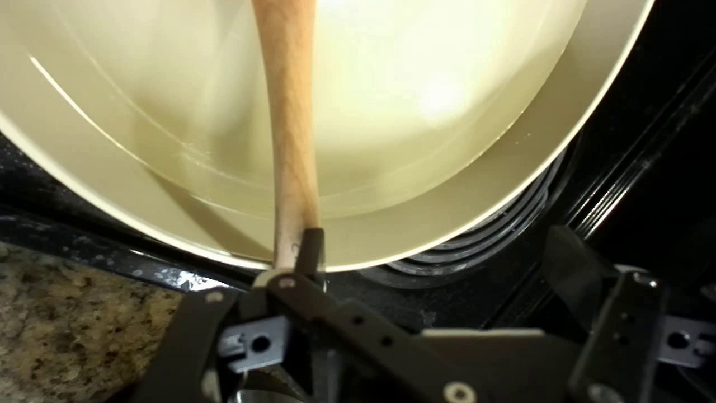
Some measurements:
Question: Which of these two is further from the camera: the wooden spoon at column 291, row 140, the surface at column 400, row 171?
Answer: the surface at column 400, row 171

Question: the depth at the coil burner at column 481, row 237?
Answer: about 31.5 cm

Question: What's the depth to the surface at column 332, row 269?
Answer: about 18.9 cm

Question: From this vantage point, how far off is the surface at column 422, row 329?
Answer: about 35.7 cm

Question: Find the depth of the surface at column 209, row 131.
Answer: about 18.1 cm

